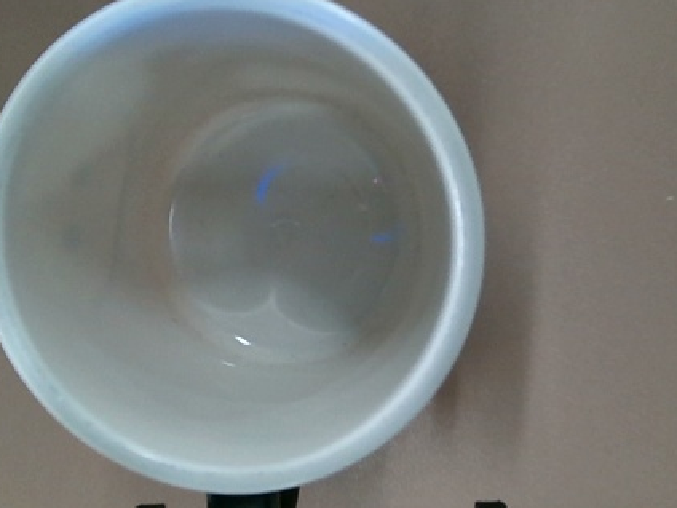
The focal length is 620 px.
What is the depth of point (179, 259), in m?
0.20
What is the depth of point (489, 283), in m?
0.20
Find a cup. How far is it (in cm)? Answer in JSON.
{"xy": [229, 221], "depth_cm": 19.9}
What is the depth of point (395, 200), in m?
0.20
